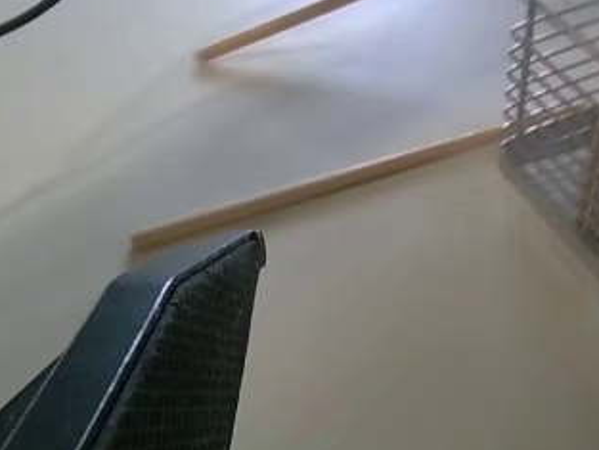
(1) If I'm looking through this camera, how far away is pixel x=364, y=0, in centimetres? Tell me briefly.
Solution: 47.9 cm or so.
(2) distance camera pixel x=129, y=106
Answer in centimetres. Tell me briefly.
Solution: About 42.1 cm from the camera.
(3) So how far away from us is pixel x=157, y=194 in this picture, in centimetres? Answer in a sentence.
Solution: The camera is 37.2 cm from pixel x=157, y=194.
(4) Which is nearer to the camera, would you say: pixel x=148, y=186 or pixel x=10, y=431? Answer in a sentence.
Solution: Pixel x=10, y=431 is in front.
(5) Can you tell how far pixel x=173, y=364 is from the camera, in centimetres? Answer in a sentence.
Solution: Its depth is about 7.5 cm.
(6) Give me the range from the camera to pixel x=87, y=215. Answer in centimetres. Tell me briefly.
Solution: Looks like 36.6 cm.
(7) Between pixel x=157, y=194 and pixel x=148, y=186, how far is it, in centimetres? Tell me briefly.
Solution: Around 0.7 cm, point to point.
